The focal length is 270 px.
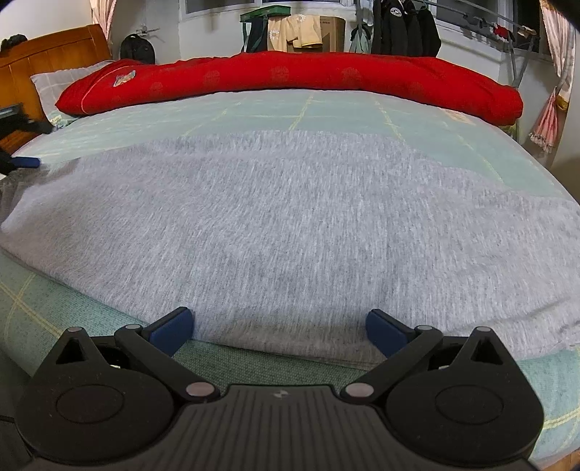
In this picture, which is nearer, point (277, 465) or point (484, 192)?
point (277, 465)

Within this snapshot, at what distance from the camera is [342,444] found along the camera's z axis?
0.040 metres

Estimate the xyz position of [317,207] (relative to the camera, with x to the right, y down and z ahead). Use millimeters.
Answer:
(24, -32, 200)

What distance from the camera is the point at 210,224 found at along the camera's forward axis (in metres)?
0.191

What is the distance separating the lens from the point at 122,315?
13.6cm

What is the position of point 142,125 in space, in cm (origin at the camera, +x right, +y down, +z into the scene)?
(-30.4, -26.5, 47.6)

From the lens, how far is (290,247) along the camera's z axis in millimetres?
172

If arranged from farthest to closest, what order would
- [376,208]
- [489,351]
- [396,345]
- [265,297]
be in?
[376,208], [265,297], [396,345], [489,351]

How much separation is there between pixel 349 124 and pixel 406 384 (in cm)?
40.7

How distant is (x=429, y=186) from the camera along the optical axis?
220 mm

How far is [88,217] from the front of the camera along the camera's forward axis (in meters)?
0.206

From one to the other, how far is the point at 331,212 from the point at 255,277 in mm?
79

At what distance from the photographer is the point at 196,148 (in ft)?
0.960

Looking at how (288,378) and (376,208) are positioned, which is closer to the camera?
(288,378)

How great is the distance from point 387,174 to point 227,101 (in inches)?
19.57

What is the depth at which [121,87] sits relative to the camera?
714mm

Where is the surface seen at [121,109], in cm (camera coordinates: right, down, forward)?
(-57.1, -49.1, 72.5)

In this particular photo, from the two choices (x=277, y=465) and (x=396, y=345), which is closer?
(x=277, y=465)

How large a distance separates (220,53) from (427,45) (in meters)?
1.797

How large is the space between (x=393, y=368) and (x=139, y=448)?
0.065 metres

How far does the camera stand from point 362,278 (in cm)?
15.2

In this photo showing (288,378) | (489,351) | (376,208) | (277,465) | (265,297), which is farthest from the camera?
(376,208)

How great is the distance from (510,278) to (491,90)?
31.81 inches
